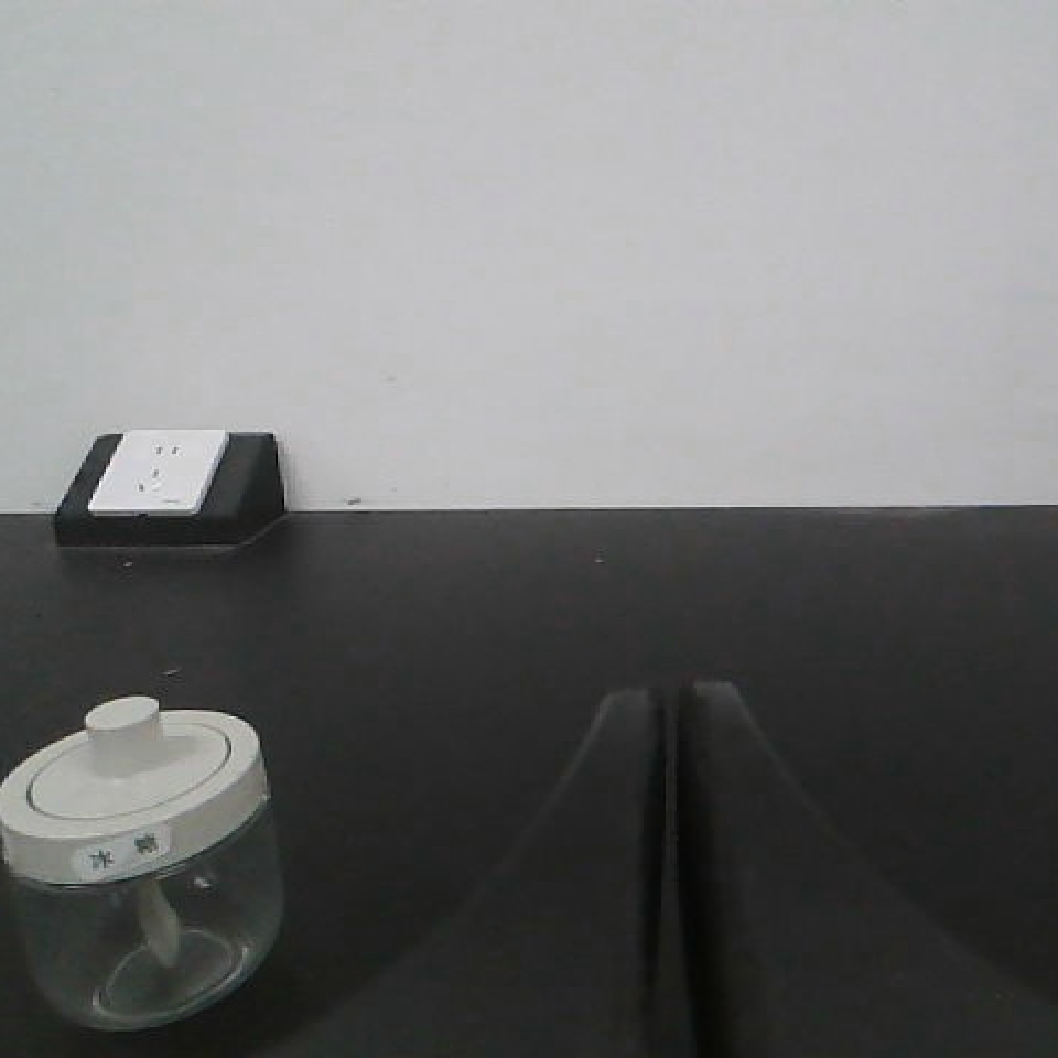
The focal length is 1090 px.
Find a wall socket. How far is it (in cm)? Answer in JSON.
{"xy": [159, 472], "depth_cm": 86.5}
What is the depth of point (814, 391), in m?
0.873
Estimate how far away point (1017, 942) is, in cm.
39.3
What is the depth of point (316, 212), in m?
0.858
